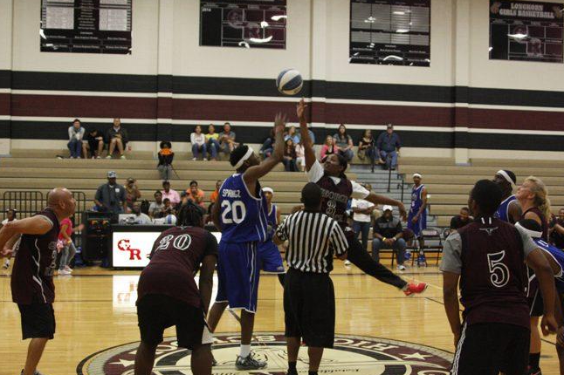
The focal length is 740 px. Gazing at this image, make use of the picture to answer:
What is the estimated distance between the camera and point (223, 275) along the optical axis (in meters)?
6.83

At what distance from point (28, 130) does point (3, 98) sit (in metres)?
1.17

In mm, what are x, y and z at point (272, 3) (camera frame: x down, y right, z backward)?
(-5786, -288, -23415)

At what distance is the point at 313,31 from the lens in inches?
923

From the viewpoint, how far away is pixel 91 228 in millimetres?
15850

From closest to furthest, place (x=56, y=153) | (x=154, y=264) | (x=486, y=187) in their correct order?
(x=486, y=187) < (x=154, y=264) < (x=56, y=153)

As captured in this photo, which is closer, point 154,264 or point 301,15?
point 154,264

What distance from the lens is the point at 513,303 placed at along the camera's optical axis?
4.34 metres

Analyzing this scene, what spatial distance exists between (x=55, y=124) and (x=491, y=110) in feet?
46.0

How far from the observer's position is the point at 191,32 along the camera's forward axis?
23.0 metres

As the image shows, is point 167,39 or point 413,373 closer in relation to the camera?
point 413,373

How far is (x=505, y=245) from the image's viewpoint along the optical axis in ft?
14.3

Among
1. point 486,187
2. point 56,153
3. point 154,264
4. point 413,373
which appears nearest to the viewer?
point 486,187

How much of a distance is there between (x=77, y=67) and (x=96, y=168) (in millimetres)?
3619

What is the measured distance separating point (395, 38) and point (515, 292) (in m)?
20.7

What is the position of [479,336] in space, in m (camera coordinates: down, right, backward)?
(0.87, 1.15, -4.29)

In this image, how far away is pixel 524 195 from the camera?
19.5 feet

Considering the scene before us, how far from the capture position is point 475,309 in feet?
14.3

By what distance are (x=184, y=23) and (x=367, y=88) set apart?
613cm

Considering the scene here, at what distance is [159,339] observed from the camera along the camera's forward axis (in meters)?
5.40

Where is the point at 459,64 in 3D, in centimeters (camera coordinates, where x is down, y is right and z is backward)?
(-402, 582, -2443)

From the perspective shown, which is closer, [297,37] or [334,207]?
[334,207]

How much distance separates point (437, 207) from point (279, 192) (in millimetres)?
4535
